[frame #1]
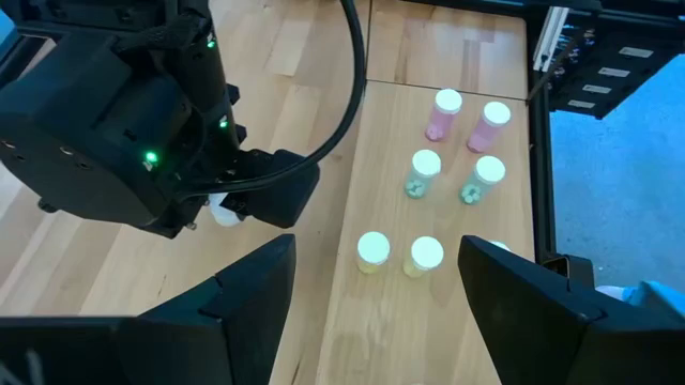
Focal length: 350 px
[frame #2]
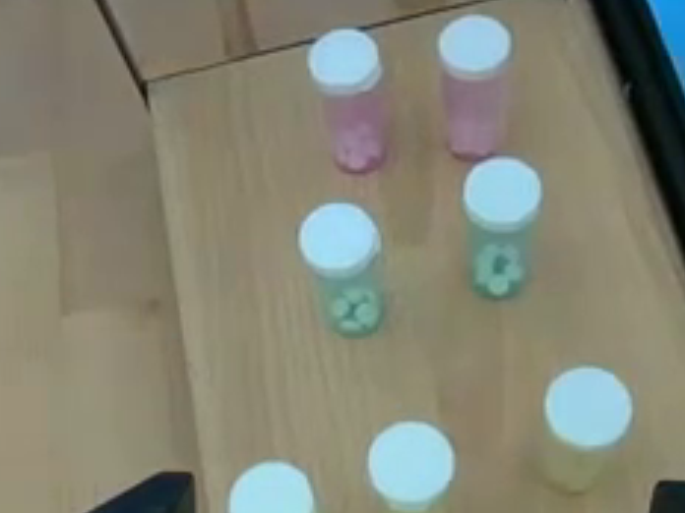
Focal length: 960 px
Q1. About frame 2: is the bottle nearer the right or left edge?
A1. right

